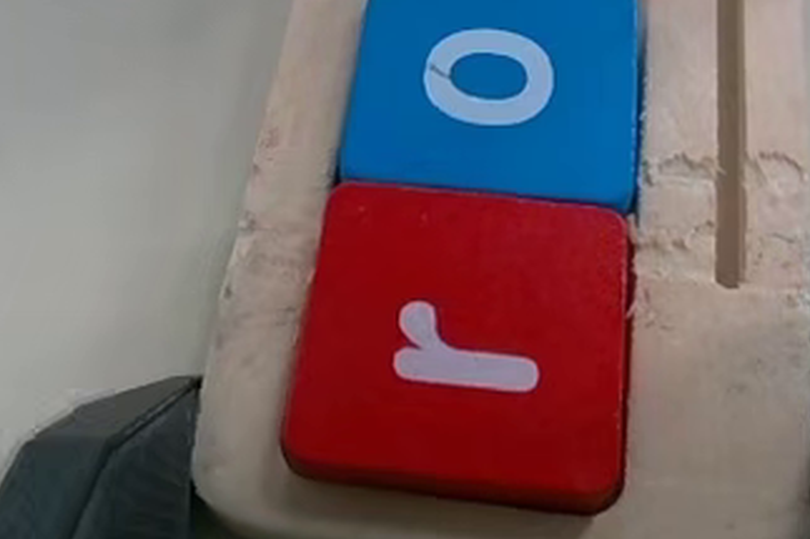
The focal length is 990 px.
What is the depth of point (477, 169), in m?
0.100
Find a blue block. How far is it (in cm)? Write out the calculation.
Pixel: (495, 83)
Endpoints: (356, 64), (637, 98)
Size in the image = √((637 - 356)² + (98 - 64)²) = 283 px
Actual size ≈ 3.1 cm
Depth = focal length × actual size / size in the image = 990 × 3.1 / 283 = 10.8 cm
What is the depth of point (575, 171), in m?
0.100
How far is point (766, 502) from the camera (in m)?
0.089
